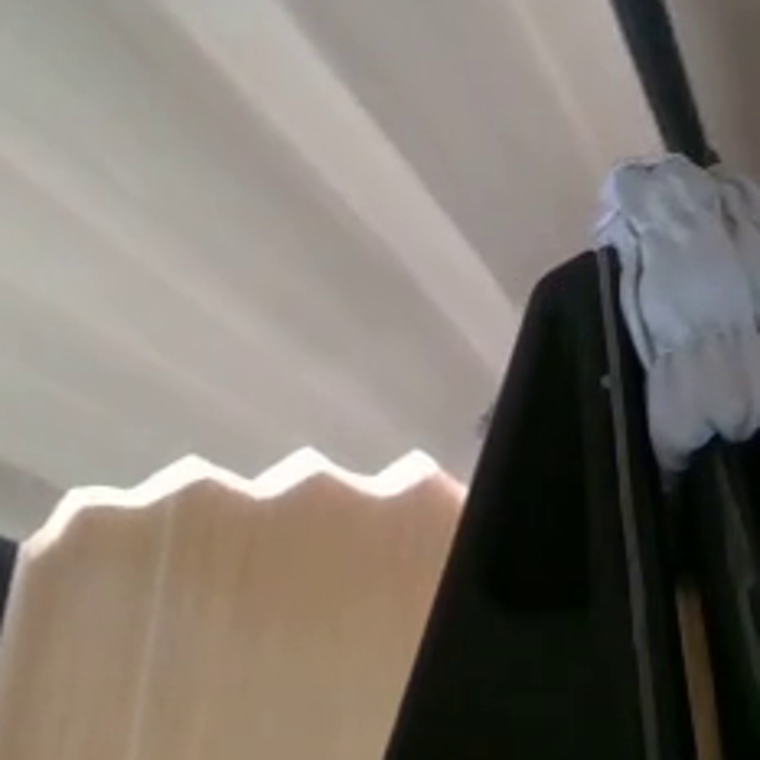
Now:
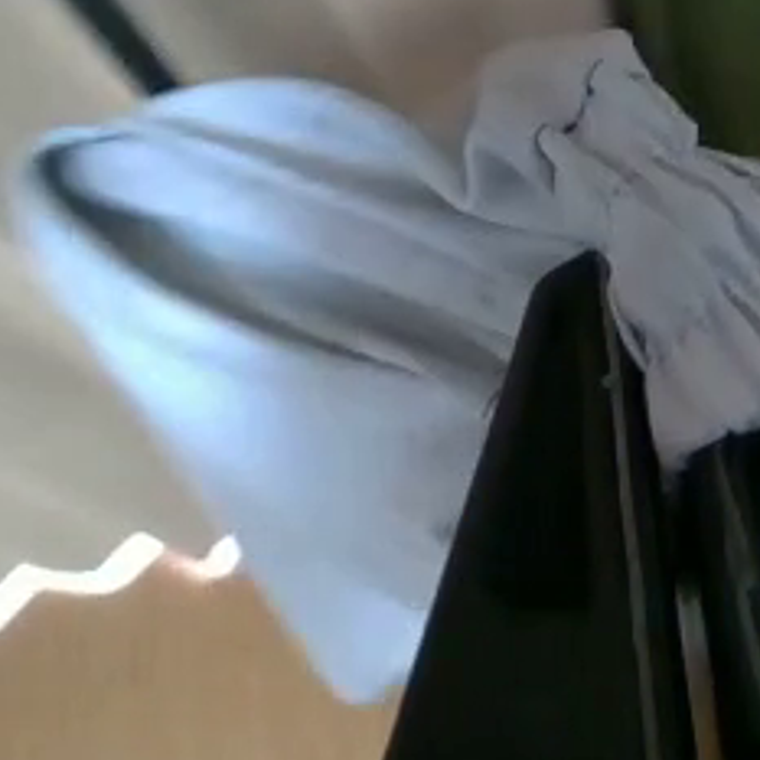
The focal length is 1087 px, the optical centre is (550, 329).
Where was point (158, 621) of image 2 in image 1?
[418, 529]
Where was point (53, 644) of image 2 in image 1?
[324, 522]
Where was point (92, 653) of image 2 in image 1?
[360, 537]
